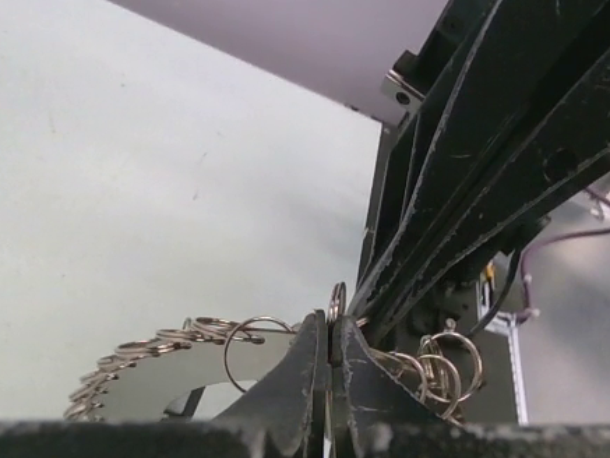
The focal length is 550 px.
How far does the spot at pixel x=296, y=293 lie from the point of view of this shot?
0.469 metres

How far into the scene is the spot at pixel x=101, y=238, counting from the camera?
0.436 metres

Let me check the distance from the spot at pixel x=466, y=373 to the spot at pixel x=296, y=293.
0.163 metres

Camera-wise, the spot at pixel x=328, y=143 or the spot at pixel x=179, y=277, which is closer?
The spot at pixel x=179, y=277

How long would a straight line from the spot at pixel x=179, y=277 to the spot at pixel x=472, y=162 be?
0.321 metres

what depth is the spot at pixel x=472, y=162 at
0.157 metres

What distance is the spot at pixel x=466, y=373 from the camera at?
0.460 metres

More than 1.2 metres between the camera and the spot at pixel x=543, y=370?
No

